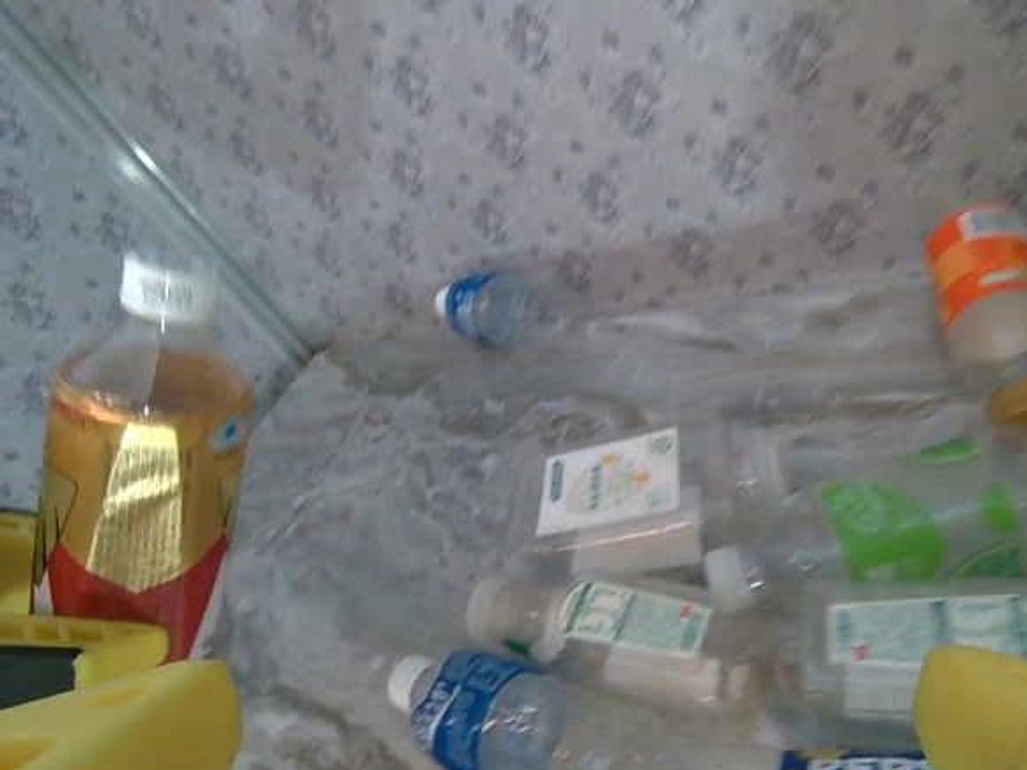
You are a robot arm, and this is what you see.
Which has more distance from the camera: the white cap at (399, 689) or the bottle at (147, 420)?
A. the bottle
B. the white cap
B. the white cap
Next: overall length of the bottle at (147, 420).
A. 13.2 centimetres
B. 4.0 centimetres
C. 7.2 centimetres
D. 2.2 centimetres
A. 13.2 centimetres
